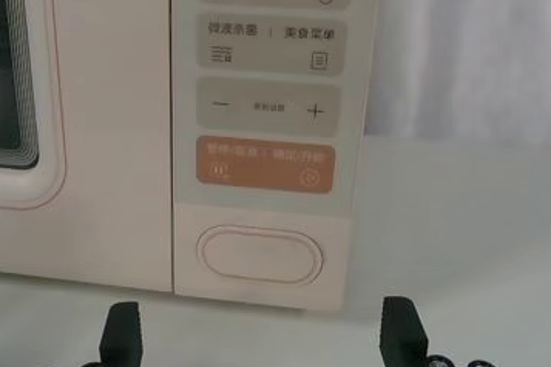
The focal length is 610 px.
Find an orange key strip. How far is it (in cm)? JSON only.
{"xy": [267, 165], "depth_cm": 25.9}
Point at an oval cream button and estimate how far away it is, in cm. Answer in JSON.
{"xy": [261, 255], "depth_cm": 27.8}
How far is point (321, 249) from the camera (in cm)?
27.3
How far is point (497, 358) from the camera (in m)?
0.281
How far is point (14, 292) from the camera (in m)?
0.308
